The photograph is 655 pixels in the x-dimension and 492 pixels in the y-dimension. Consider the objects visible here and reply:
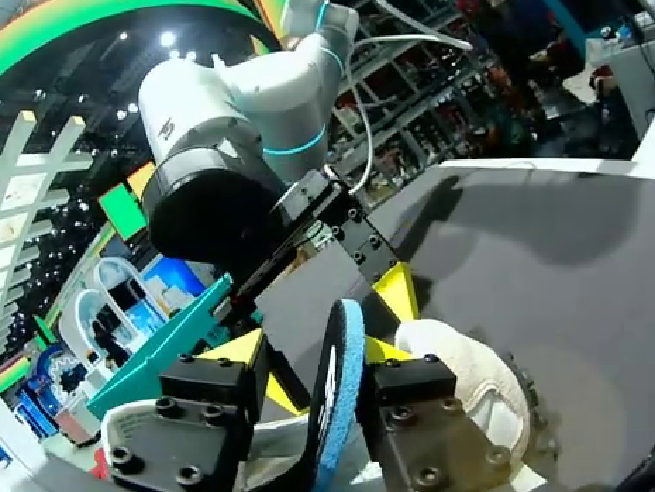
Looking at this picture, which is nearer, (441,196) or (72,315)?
(441,196)

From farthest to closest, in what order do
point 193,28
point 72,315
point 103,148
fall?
1. point 103,148
2. point 72,315
3. point 193,28

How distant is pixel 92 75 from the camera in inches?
132.74

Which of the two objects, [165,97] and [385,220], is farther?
[385,220]

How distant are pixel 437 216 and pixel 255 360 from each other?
0.492 meters

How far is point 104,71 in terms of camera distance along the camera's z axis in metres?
3.517

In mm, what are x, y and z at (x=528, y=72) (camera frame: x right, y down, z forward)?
(2967, -2419, 3033)

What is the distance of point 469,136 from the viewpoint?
2185 millimetres

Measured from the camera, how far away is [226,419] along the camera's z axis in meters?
0.067

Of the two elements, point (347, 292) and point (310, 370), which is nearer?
point (310, 370)

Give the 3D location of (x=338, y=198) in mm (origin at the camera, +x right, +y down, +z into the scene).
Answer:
(7, -28, 176)

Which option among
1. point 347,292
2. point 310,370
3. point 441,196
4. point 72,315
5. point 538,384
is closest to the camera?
point 538,384

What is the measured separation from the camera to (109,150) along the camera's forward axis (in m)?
5.397

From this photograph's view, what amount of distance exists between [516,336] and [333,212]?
0.569 ft

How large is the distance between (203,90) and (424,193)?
0.582 metres

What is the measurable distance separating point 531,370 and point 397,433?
0.526 feet

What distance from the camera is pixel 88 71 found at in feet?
10.497

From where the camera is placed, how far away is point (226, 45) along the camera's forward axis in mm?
4927

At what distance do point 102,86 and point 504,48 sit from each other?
23.044ft

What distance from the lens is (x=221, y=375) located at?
0.262 ft

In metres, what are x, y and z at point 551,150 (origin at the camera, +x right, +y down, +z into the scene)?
(1.773, -0.705, 1.766)

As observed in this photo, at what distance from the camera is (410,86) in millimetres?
1991

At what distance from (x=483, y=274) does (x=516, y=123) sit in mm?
2552
